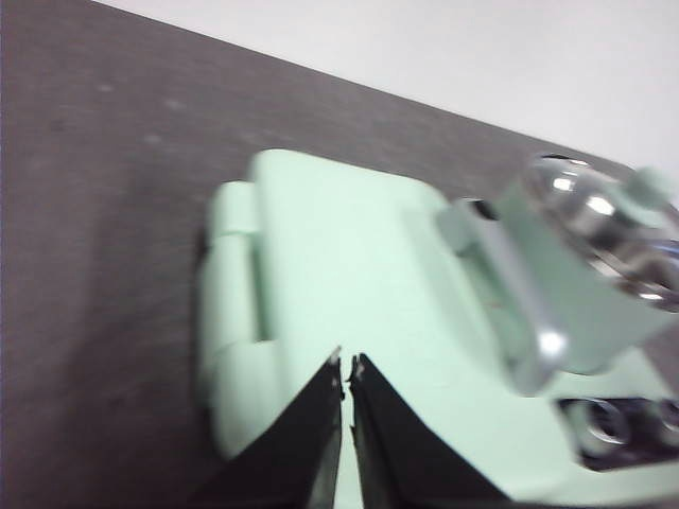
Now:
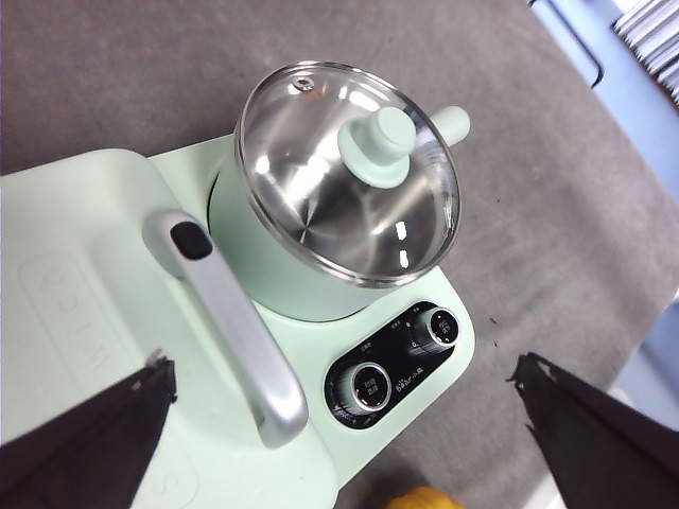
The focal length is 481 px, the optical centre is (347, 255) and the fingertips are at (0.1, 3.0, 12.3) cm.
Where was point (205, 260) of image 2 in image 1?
[496, 222]
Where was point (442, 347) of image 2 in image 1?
[671, 441]
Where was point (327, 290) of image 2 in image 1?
[591, 299]
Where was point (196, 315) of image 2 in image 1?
[467, 283]
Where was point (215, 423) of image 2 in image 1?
[472, 350]
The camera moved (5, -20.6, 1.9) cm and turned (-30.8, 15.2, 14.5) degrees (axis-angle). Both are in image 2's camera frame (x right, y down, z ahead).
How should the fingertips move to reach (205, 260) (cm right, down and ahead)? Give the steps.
In image 1: (496, 222)
Lens distortion: small
With the camera's turn undone = (496, 222) rotated by (30.8, -15.2, -14.5) degrees = (327, -97)
Disparity in y = -97 - 260 = -357 px
Pixels from centre = -97 - 255 = -352 px
Depth = (focal length · move down - pixels from centre · move ahead) / disparity = (481 · (-20.6) - (-352) · 1.9) / (-357) = (-9908.6 - (-668.8)) / (-357) = -9239.8 / (-357) = 25.9 cm
Right of the camera = (x - centre x) · depth / focal length = (205 - 347) · 25.9 / 481 = -7.6 cm
Down from the camera = (y - centre y) · depth / focal length = (260 - 255) · 25.9 / 481 = 0.3 cm
From the fingertips = (right, down, depth) - fingertips = (-7.6, 0.3, 25.9) - (0.1, 3.0, 12.3) = (-7.7, -2.7, 13.6) cm
If I closed now, would that point be between the fingertips? no
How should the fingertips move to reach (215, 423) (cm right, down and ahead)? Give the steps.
In image 1: (472, 350)
Lens distortion: small
With the camera's turn undone = (472, 350) rotated by (30.8, -15.2, -14.5) degrees = (329, 67)
Disparity in y = 67 - 423 = -356 px
Pixels from centre = 67 - 255 = -188 px
Depth = (focal length · move down - pixels from centre · move ahead) / disparity = (481 · (-20.6) - (-188) · 1.9) / (-356) = (-9908.6 - (-357.2)) / (-356) = -9551.4 / (-356) = 26.8 cm
Right of the camera = (x - centre x) · depth / focal length = (215 - 347) · 26.8 / 481 = -7.4 cm
Down from the camera = (y - centre y) · depth / focal length = (423 - 255) · 26.8 / 481 = 9.4 cm
From the fingertips = (right, down, depth) - fingertips = (-7.4, 9.4, 26.8) - (0.1, 3.0, 12.3) = (-7.5, 6.4, 14.5) cm
If I closed now, would that point be between the fingertips? no
